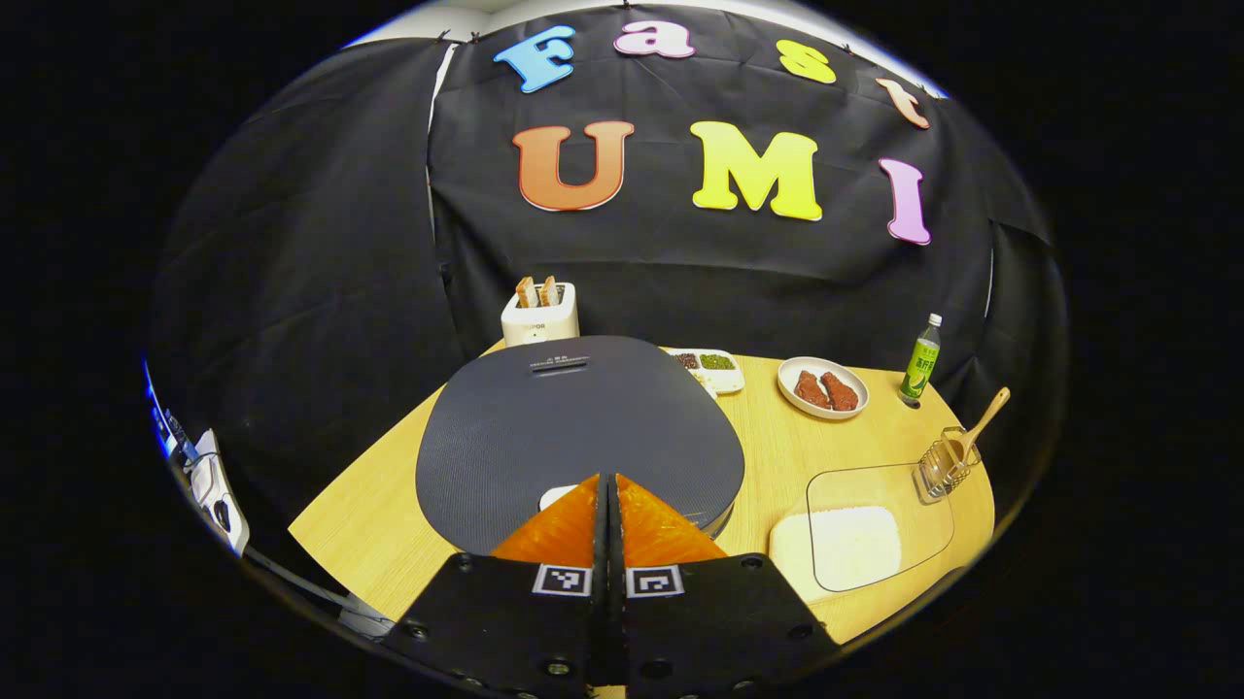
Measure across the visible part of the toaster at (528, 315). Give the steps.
Physical span ≈ 12.2 cm
Edges: (500, 320), (576, 308)
Span in the image = sqrt((576 - 500)^2 + (320 - 308)^2) = 77 px
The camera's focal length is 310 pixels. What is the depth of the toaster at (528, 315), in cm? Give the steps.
Distance from the camera = focal length * physical span / span in the image = 310 * 12.2 / 77 = 49.1 cm
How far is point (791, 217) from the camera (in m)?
0.616
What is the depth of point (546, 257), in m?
0.719
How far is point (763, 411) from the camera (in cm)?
47.4
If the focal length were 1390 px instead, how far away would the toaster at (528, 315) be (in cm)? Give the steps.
Distance from the camera = focal length * physical span / span in the image = 1390 * 12.2 / 77 = 220.2 cm
